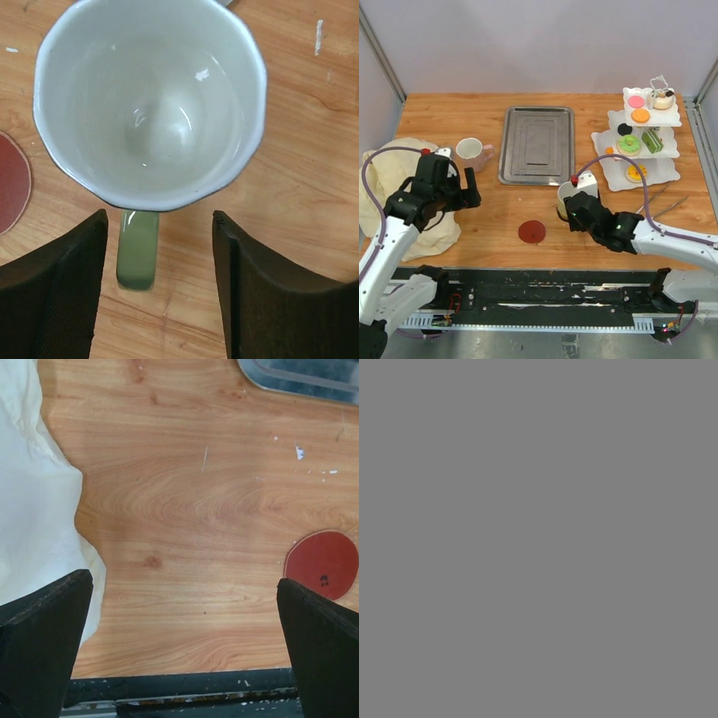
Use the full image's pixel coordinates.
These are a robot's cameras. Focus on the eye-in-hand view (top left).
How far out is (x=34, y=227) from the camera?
22.4 cm

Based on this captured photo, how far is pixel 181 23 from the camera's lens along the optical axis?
0.410 feet

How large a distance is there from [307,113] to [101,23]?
165 millimetres

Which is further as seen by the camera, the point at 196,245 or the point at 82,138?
the point at 196,245

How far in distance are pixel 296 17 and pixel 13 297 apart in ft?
0.820

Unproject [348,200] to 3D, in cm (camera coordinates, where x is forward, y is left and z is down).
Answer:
(23.2, -12.1, 1.5)

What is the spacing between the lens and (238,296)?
0.307 feet

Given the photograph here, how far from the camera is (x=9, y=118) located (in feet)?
0.736

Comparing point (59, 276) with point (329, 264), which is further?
point (329, 264)

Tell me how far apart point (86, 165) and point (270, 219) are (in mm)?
153

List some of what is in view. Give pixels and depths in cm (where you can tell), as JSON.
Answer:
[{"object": "mug", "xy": [152, 112]}, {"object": "green handle", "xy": [137, 258], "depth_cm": 12.4}]

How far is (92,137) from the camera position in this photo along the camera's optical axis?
5.31 inches

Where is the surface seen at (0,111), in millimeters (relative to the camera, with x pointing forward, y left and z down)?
(224, 127, -49)

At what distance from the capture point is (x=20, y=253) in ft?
0.734

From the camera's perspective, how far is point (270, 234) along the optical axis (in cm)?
22.9

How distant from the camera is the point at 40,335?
2.86 inches

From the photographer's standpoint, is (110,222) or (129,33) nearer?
(129,33)

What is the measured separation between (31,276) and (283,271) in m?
0.061
